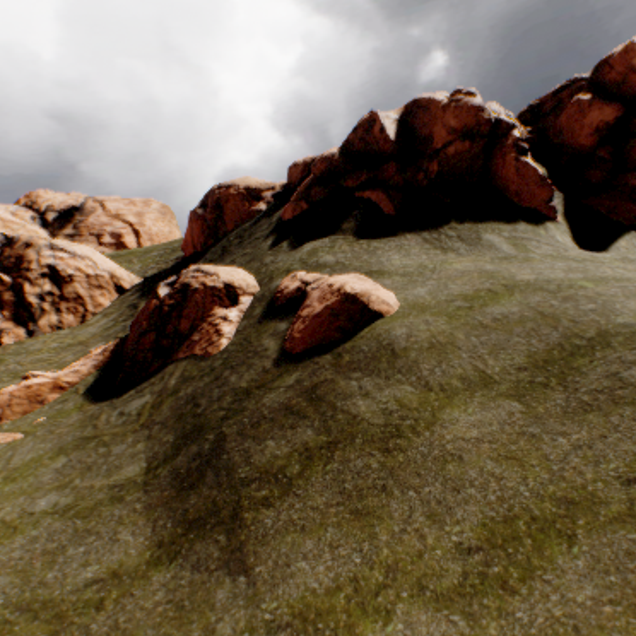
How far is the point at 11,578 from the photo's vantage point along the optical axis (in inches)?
427

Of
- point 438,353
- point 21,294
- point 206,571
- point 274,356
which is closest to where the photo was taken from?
point 206,571

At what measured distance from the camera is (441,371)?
38.0 feet

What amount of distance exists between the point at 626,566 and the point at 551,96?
89.5ft

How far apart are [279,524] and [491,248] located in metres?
13.1

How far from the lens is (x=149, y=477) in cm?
1275

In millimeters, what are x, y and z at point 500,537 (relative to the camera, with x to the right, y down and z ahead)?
(2836, 3426, 7935)

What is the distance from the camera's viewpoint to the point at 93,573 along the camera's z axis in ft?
33.7

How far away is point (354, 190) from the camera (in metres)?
22.7

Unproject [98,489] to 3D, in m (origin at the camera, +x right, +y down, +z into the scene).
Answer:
(-4.99, 4.03, 13.20)

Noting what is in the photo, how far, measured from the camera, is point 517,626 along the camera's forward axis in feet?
21.9

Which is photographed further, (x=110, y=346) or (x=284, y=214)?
(x=284, y=214)

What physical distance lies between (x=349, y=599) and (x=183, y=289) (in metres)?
14.0

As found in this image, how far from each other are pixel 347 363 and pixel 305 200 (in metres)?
13.1

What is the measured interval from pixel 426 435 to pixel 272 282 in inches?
395

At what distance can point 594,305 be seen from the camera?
12830 millimetres

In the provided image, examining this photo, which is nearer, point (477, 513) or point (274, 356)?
point (477, 513)

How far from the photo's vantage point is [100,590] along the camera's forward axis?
976 cm

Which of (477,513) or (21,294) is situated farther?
(21,294)

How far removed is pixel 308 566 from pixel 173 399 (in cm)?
839

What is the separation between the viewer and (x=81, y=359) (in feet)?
77.3

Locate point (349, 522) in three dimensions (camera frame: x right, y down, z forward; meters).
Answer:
(0.54, 3.40, 8.81)

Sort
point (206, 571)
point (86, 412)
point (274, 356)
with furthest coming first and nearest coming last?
1. point (86, 412)
2. point (274, 356)
3. point (206, 571)
